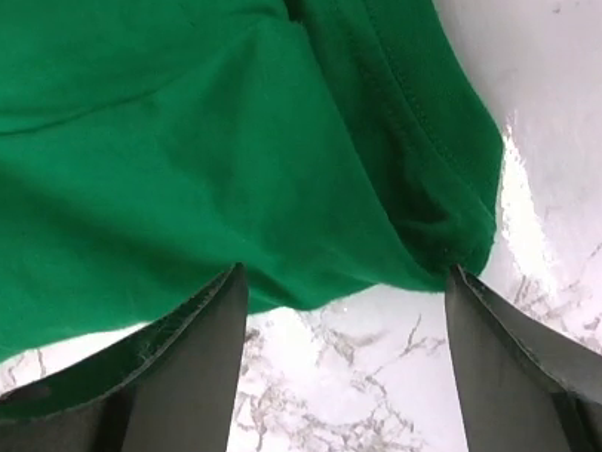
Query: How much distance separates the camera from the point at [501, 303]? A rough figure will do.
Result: About 114 mm.
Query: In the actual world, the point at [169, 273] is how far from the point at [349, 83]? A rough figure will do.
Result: About 81 mm.
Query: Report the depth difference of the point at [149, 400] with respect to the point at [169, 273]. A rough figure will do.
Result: About -103 mm.
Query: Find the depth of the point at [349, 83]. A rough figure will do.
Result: About 157 mm.
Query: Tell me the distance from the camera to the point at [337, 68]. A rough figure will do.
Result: About 156 mm.
